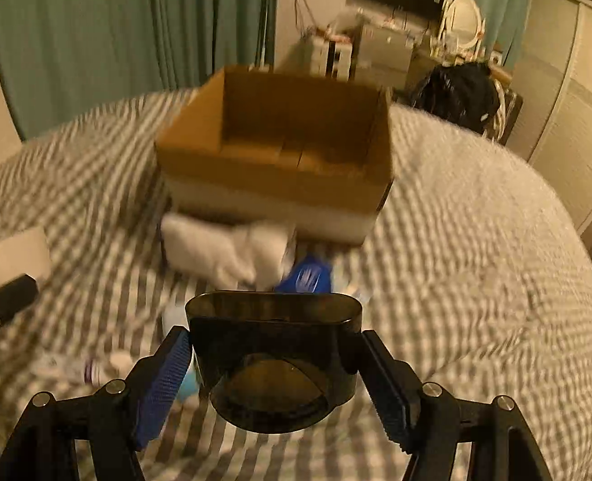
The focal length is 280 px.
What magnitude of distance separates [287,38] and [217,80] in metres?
1.949

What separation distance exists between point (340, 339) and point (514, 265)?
0.372 metres

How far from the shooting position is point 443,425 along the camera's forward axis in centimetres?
5.2

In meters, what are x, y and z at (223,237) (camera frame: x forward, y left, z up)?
(0.245, 0.065, 0.003)

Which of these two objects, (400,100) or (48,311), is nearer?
(48,311)

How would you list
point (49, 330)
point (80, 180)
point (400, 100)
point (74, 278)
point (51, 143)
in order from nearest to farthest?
point (49, 330) → point (74, 278) → point (80, 180) → point (51, 143) → point (400, 100)

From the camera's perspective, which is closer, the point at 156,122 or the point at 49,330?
the point at 49,330

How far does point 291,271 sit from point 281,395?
0.543 feet

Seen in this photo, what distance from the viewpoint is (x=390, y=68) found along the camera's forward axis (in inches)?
63.40

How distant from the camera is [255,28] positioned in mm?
1705

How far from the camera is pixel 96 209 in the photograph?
26.8cm

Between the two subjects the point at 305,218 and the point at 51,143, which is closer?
the point at 305,218

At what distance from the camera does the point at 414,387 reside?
0.068 metres

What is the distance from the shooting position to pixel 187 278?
258mm

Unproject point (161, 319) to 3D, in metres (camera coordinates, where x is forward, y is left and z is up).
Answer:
(0.226, 0.122, -0.071)

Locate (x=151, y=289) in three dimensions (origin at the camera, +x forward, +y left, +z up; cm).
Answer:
(24.9, 14.4, -4.8)

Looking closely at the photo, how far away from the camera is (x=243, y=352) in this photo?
0.293ft

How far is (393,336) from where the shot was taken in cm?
23.0

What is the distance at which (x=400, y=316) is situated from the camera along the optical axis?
244mm

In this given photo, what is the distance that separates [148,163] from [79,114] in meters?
1.032

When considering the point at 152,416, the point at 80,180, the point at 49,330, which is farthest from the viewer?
the point at 80,180

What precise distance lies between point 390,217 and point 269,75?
0.239m

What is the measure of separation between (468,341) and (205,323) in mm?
262
